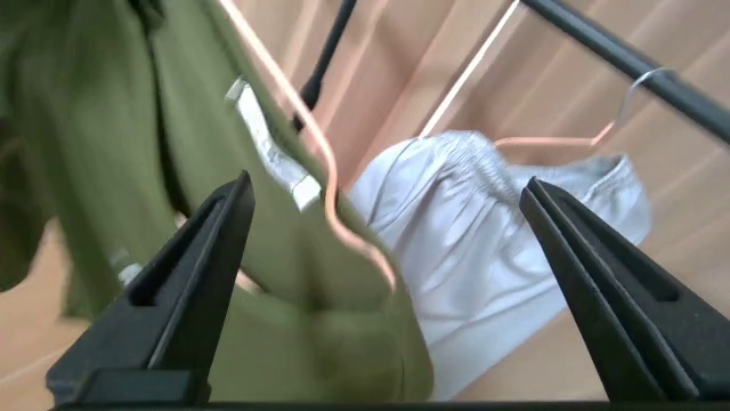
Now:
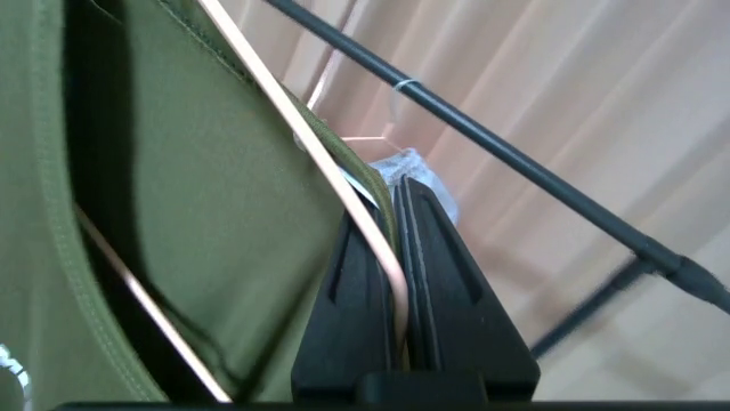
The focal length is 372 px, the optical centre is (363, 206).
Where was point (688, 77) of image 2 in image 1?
out of view
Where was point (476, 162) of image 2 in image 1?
[680, 171]
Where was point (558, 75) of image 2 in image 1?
out of view
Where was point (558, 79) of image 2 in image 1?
out of view
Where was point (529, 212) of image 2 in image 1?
out of view
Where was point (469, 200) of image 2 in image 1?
[656, 215]
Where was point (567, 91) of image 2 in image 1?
out of view
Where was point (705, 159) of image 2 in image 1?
out of view
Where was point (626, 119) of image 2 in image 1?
out of view
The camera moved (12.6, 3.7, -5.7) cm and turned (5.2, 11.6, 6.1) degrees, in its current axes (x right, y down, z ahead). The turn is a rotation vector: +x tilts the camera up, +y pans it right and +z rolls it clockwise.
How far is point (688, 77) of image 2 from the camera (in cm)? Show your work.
In image 1: out of view, so can't triangulate
Depth by eye ≈ 47.9 cm
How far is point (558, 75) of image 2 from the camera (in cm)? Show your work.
In image 1: out of view, so can't triangulate
Depth by eye ≈ 53.1 cm
